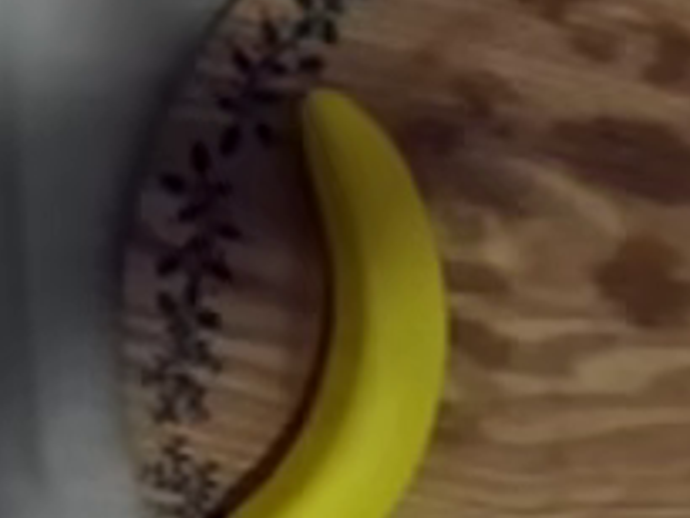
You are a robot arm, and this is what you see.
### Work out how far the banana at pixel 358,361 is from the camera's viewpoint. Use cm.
approximately 33.8 centimetres

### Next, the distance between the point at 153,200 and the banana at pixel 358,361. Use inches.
approximately 2.7 inches

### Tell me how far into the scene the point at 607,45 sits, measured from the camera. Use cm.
approximately 37.6 centimetres

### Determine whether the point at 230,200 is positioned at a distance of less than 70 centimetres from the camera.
yes

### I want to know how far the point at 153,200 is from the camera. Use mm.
approximately 347 millimetres

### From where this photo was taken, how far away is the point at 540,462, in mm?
approximately 382 millimetres

